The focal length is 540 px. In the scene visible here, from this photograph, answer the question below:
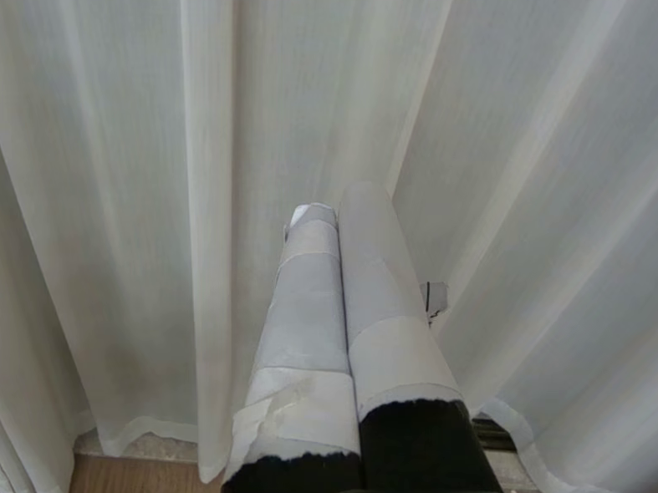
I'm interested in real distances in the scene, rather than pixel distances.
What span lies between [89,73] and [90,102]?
0.032 metres

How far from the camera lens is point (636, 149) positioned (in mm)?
607

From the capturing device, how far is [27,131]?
1.697 ft

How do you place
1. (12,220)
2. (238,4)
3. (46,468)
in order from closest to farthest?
(238,4) → (12,220) → (46,468)

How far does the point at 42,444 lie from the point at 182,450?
0.914 feet

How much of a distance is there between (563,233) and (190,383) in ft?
1.961

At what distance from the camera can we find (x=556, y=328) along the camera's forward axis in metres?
0.876

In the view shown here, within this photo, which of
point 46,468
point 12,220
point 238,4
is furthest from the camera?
point 46,468

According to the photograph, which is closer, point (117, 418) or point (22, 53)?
point (22, 53)

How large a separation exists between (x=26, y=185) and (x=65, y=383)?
459mm

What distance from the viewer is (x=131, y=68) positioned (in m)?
0.460

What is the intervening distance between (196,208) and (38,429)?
1.854 ft

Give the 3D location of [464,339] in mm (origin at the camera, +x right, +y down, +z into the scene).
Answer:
(229, 160, 939)

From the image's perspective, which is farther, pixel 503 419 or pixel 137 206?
pixel 503 419

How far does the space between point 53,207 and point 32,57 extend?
0.185 m

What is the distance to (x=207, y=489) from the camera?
1.006 m

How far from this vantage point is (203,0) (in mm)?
391

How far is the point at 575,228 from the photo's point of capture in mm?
712

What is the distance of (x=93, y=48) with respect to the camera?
448 mm

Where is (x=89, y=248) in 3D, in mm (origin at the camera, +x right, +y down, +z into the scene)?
(-294, 3, 643)

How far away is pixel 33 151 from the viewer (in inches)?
21.04

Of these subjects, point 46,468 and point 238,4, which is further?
point 46,468

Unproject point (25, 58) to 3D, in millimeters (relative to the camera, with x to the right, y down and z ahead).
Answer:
(-271, -167, 463)
